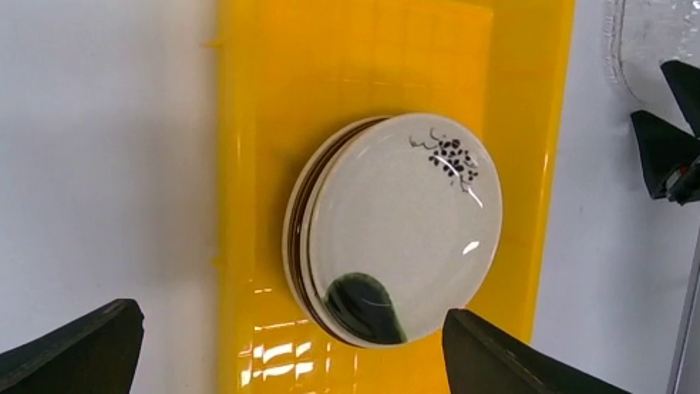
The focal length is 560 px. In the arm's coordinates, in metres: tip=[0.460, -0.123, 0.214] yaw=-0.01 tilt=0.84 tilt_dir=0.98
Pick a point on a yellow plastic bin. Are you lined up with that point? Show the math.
Yellow plastic bin: at (354, 19)
Going straight down, the gripper lands at: (121, 221)
Gap right in the image ≈ 0.151 m
Gap up in the image ≈ 0.121 m
Image right, in the arm's axes = (cos(yaw), sin(yaw)) = (cos(-0.01), sin(-0.01)) = (1.000, -0.010)
Image up, in the arm's axes = (-sin(yaw), cos(yaw)) = (0.010, 1.000)
Move = gap right × image right + gap up × image up = 0.151 × (1.000, -0.010) + 0.121 × (0.010, 1.000) = (0.152, 0.119) m
New position = tip + move = (0.460, -0.123) + (0.152, 0.119) = (0.612, -0.004) m
Length of the move = √(0.152² + 0.119²) = 0.193 m
Lined up (within 0.02 m)? 0.193 ≥ 0.02, so no
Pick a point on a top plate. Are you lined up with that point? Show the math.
Top plate: at (404, 225)
Going straight down, the gripper lands at: (121, 221)
Gap right in the image ≈ 0.177 m
Gap up in the image ≈ -0.011 m
Image right, in the arm's axes = (cos(yaw), sin(yaw)) = (cos(-0.01), sin(-0.01)) = (1.000, -0.010)
Image up, in the arm's axes = (-sin(yaw), cos(yaw)) = (0.010, 1.000)
Move = gap right × image right + gap up × image up = 0.177 × (1.000, -0.010) + (-0.011) × (0.010, 1.000) = (0.177, -0.013) m
New position = tip + move = (0.460, -0.123) + (0.177, -0.013) = (0.637, -0.136) m
Length of the move = √(0.177² + (-0.013)²) = 0.177 m
Lined up (within 0.02 m)? 0.177 ≥ 0.02, so no
